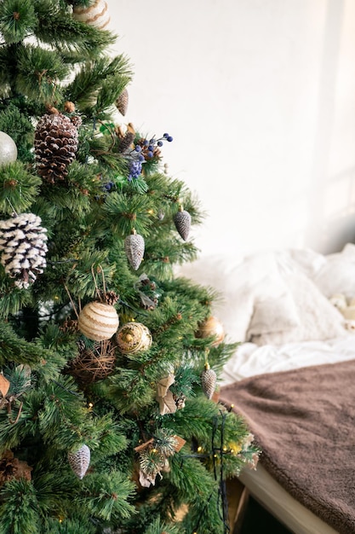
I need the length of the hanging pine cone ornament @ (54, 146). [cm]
12.5 cm.
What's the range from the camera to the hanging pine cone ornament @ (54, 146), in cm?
124.6 cm.
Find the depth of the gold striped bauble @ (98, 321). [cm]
128.0 cm.
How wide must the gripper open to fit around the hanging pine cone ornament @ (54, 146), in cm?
7.6 cm.
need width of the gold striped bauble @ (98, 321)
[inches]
2.9 in.
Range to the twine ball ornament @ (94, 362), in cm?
136.6 cm.
